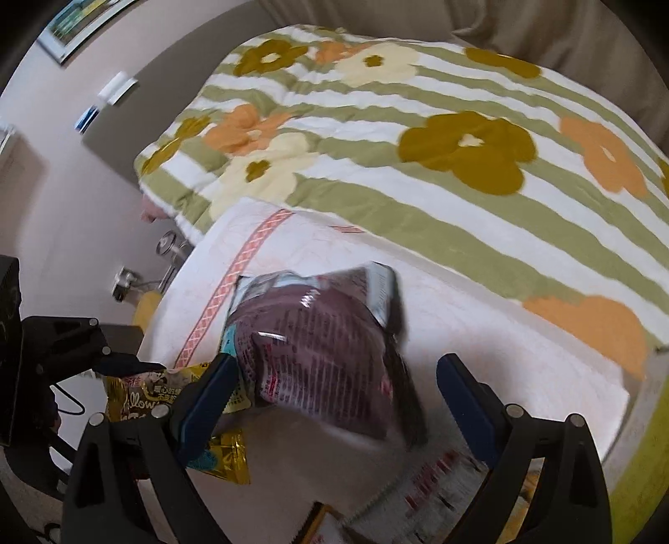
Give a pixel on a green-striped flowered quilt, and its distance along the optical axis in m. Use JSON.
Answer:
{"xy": [418, 125], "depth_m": 0.436}

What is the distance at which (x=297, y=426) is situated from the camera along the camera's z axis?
15.9 cm

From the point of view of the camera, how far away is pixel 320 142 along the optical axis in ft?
1.643

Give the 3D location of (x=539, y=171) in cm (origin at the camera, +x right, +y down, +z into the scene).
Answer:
(38.5, -21.7, 33.2)

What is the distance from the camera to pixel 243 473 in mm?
117

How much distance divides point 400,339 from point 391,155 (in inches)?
15.15

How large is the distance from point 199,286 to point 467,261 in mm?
333

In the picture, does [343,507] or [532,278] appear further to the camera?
[532,278]

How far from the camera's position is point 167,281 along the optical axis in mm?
1180

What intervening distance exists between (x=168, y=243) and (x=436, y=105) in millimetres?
1142

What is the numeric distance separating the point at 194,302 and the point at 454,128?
544mm

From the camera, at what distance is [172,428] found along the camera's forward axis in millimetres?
61

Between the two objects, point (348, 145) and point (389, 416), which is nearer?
point (389, 416)

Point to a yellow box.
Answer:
(644,460)

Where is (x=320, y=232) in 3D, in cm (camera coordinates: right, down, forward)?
(-1.2, -4.5, 21.1)

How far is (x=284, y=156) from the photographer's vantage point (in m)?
0.506

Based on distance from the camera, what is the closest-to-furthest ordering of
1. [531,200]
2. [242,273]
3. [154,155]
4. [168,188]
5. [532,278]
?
[242,273]
[532,278]
[531,200]
[168,188]
[154,155]

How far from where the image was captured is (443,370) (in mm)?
100

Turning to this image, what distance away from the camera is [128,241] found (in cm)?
91.8
